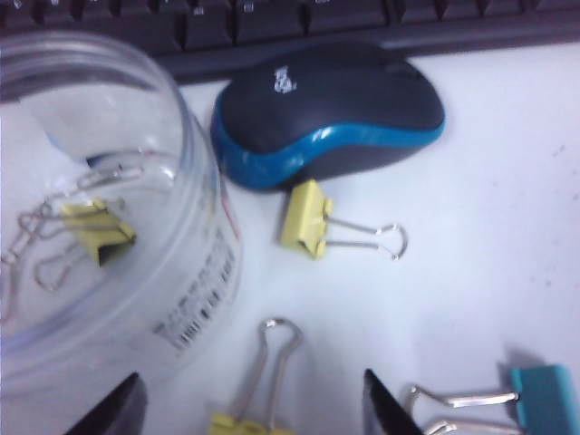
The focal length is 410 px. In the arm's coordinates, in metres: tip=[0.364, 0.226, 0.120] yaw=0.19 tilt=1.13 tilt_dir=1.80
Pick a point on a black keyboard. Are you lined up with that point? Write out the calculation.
Black keyboard: at (202, 40)
Going straight down, the gripper lands at: (280, 408)
Offset right in the picture ≈ -0.040 m
Offset up in the picture ≈ 0.154 m
Picture right, in the arm's axes = (cos(yaw), sin(yaw)) = (cos(0.19), sin(0.19)) = (0.982, 0.189)
Picture up, in the arm's axes = (-sin(yaw), cos(yaw)) = (-0.189, 0.982)
Move = offset right · picture right + offset up · picture up = -0.040 · (0.982, 0.189) + 0.154 · (-0.189, 0.982) = (-0.068, 0.144) m
Target = tip + move = (0.364, 0.226) + (-0.068, 0.144) = (0.296, 0.370) m
Length of the move = √((-0.068)² + 0.144²) = 0.159 m
Lined up (within 0.02 m)? 0.159 ≥ 0.02, so no
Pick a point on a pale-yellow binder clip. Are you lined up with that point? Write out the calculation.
Pale-yellow binder clip: at (306, 221)
Going straight down, the gripper lands at: (280, 408)
Offset right in the picture ≈ 0.010 m
Offset up in the picture ≈ 0.060 m
Picture right, in the arm's axes = (cos(yaw), sin(yaw)) = (cos(0.19), sin(0.19)) = (0.982, 0.189)
Picture up, in the arm's axes = (-sin(yaw), cos(yaw)) = (-0.189, 0.982)
Move = offset right · picture right + offset up · picture up = 0.010 · (0.982, 0.189) + 0.060 · (-0.189, 0.982) = (-0.002, 0.061) m
Target = tip + move = (0.364, 0.226) + (-0.002, 0.061) = (0.362, 0.287) m
Length of the move = √((-0.002)² + 0.061²) = 0.061 m
Lined up (within 0.02 m)? 0.061 ≥ 0.02, so no
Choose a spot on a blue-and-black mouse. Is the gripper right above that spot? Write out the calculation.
Blue-and-black mouse: at (324, 111)
Going straight down, the gripper lands at: (280, 408)
Offset right in the picture ≈ 0.018 m
Offset up in the picture ≈ 0.092 m
Picture right, in the arm's axes = (cos(yaw), sin(yaw)) = (cos(0.19), sin(0.19)) = (0.982, 0.189)
Picture up, in the arm's axes = (-sin(yaw), cos(yaw)) = (-0.189, 0.982)
Move = offset right · picture right + offset up · picture up = 0.018 · (0.982, 0.189) + 0.092 · (-0.189, 0.982) = (0.000, 0.094) m
Target = tip + move = (0.364, 0.226) + (0.000, 0.094) = (0.364, 0.320) m
Length of the move = √(0.000² + 0.094²) = 0.094 m
Lined up (within 0.02 m)? 0.094 ≥ 0.02, so no
